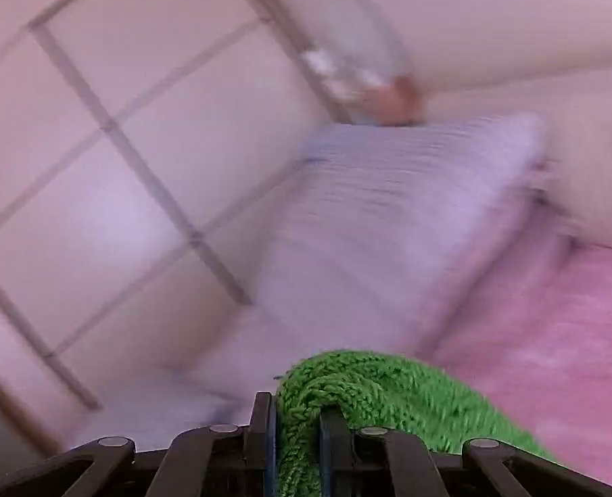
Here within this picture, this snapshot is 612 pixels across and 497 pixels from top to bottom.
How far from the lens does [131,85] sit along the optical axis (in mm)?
1843

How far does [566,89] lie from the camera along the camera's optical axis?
74.8 cm

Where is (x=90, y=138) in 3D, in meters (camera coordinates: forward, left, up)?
(1.867, 0.849, 0.448)

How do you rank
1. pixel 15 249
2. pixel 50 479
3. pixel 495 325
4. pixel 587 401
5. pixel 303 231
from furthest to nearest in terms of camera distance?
pixel 15 249
pixel 303 231
pixel 495 325
pixel 587 401
pixel 50 479

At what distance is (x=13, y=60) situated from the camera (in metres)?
1.71

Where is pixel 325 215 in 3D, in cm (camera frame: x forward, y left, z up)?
(97.9, -3.8, 6.4)

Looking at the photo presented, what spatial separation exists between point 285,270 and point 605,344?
0.63 m

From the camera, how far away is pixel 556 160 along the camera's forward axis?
797 millimetres

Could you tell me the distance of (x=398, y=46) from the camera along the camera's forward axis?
134.3 cm

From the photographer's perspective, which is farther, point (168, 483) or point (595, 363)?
point (595, 363)

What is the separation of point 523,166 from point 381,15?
0.74 m

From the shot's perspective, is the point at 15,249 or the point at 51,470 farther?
the point at 15,249

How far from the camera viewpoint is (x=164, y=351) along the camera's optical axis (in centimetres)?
212.3

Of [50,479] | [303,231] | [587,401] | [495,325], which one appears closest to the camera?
[50,479]

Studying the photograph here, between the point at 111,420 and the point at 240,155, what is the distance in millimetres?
1235

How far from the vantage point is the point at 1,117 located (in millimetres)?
1749

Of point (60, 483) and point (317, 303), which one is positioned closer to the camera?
point (60, 483)

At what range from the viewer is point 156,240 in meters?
2.01

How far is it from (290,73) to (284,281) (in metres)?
1.21

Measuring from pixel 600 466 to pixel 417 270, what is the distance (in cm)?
38.4

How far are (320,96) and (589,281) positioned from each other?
1.47 meters

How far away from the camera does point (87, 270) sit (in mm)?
1983

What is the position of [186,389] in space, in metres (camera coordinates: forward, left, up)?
(1.051, 0.260, -0.302)
